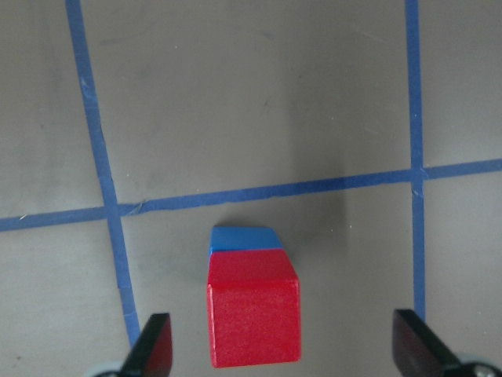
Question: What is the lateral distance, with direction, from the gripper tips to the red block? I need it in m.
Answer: left by 0.011

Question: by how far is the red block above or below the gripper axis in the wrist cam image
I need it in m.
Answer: up by 0.002

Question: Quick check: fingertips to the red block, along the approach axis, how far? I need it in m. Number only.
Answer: 0.034

